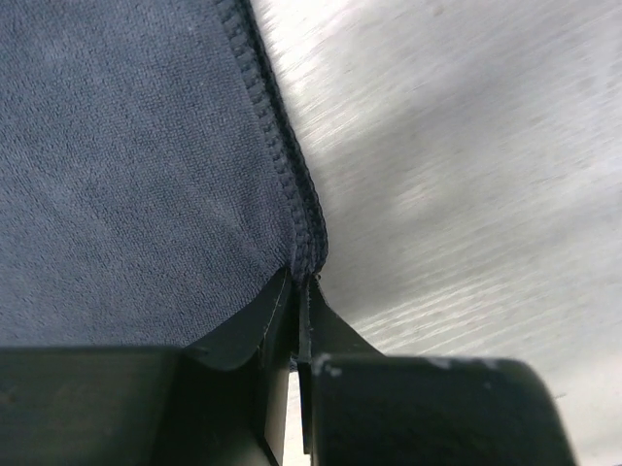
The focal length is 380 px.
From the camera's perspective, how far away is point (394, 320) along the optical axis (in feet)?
0.526

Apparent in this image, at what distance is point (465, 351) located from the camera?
164mm

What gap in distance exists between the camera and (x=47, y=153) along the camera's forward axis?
0.456ft

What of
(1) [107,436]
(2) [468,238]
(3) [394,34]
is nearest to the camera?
(1) [107,436]

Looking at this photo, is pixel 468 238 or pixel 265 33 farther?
pixel 468 238

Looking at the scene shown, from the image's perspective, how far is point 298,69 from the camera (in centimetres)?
12.2

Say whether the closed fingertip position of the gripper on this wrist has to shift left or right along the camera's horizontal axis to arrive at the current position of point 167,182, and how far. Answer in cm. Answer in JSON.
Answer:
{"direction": "left", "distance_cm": 4.6}

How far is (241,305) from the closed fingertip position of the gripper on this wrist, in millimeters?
26

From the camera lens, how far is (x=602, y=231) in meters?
0.135

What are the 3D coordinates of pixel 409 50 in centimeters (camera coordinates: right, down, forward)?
(3.1, -5.7, 11.7)

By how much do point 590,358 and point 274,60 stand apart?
17.2 cm

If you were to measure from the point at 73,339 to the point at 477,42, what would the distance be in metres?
0.202

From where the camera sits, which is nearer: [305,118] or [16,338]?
[305,118]

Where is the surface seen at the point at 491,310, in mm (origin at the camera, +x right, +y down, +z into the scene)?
(74, 29, 154)

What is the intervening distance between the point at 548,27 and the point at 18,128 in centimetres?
17.7

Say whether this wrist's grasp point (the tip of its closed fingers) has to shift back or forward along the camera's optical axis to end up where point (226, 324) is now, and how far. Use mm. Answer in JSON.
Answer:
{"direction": "back", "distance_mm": 57}

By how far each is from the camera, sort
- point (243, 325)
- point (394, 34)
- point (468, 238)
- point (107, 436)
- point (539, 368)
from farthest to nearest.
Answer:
point (539, 368)
point (468, 238)
point (394, 34)
point (243, 325)
point (107, 436)

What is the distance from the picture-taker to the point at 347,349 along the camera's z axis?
7.6cm

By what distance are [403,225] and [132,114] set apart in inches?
4.07

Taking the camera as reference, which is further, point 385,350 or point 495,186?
point 385,350

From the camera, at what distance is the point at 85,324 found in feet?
0.562

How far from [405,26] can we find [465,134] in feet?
0.127

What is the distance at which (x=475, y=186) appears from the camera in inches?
5.22

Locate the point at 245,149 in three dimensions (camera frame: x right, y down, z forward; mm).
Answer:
(-22, -30, 130)

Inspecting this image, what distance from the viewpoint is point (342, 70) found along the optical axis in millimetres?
121

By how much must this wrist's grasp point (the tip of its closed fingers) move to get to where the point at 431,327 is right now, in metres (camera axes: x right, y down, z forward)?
(0.057, 0.021, 0.011)

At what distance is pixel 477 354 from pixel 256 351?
12.6 centimetres
